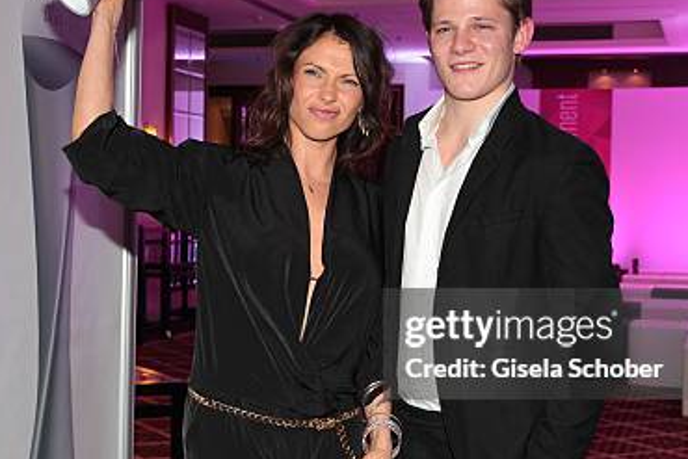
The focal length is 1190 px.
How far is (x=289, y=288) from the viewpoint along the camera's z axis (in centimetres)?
214

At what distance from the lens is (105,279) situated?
2803mm

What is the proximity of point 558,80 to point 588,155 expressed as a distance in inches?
591

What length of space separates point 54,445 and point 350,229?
908mm

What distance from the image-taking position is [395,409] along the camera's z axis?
213cm

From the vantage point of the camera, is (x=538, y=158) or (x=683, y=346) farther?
(x=683, y=346)

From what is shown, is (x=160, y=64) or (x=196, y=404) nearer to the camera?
(x=196, y=404)

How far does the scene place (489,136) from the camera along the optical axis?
6.61 feet

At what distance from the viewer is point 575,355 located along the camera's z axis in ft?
6.57

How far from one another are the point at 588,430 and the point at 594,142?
1469 centimetres

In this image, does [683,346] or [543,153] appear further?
[683,346]

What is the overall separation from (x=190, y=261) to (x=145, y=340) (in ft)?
4.61

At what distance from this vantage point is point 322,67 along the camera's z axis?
7.11 feet

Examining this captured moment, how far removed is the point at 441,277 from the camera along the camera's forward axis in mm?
2002

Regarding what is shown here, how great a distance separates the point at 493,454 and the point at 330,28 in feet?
2.66

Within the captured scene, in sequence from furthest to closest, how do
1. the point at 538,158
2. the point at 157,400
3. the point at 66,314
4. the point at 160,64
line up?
the point at 160,64, the point at 157,400, the point at 66,314, the point at 538,158

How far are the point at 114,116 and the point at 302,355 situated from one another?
54 centimetres

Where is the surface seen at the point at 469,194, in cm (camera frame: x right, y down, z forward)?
(21, -6, 199)

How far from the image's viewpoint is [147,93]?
11.5 m

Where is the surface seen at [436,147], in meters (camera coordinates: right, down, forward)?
(0.16, -0.15, 2.15)

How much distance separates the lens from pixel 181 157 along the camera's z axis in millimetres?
2146

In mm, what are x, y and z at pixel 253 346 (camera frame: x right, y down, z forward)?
(-163, 211, 2145)

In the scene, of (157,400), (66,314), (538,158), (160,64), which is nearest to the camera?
(538,158)
